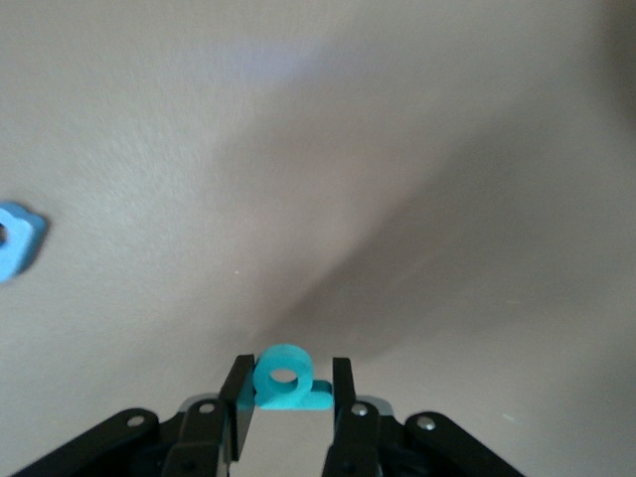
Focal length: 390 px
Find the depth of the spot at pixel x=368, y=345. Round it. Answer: 18 cm
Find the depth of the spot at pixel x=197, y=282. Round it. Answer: 17 cm
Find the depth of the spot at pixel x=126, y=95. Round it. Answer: 15 cm
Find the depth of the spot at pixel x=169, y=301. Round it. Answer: 17 cm
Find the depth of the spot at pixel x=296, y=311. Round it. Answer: 17 cm
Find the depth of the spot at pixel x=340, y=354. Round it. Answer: 18 cm
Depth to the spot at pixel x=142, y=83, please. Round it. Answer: 15 cm
